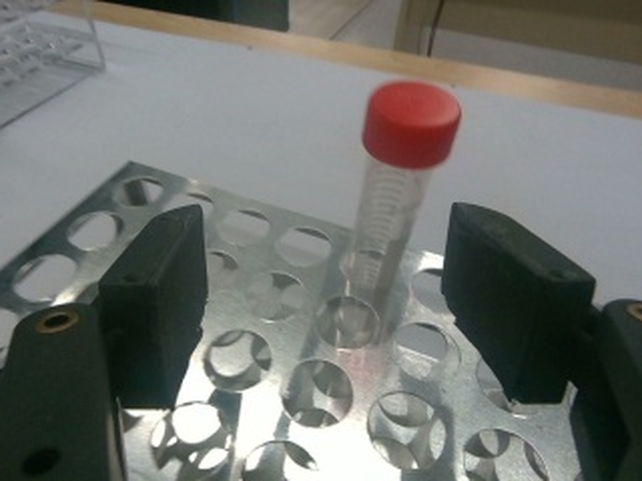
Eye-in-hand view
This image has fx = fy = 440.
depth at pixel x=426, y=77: 454 millimeters
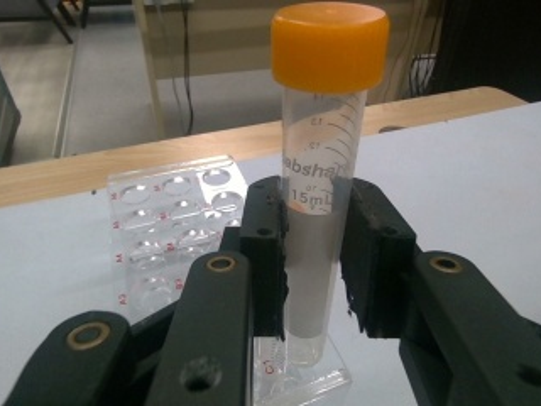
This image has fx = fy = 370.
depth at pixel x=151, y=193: 212 millimeters
